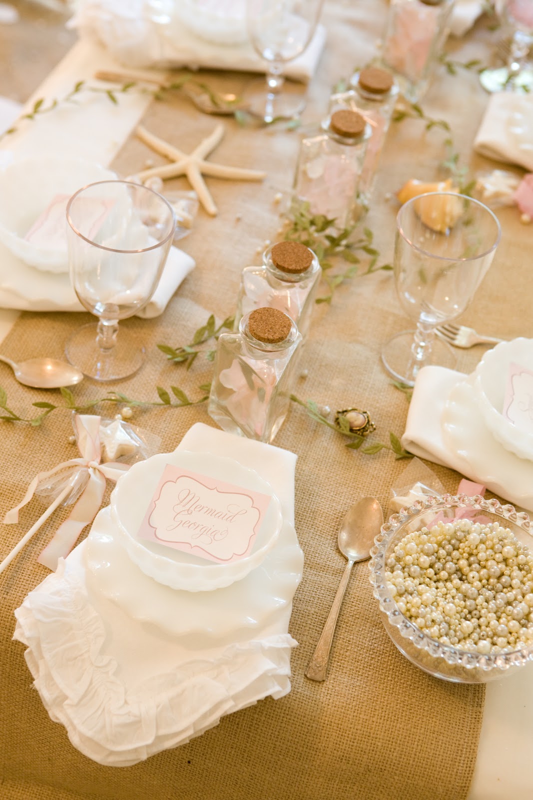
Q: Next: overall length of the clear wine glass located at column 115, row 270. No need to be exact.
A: 174 mm
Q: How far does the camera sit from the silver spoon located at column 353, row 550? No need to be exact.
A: 912 mm
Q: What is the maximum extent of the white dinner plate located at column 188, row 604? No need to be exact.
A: 147 mm
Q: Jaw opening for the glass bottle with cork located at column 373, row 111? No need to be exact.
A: 65 mm
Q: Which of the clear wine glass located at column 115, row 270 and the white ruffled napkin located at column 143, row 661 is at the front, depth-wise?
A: The white ruffled napkin
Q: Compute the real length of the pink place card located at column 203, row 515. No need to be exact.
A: 83 mm
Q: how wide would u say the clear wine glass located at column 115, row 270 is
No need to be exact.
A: 80 mm
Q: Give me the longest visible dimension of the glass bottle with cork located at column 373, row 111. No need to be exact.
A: 144 mm
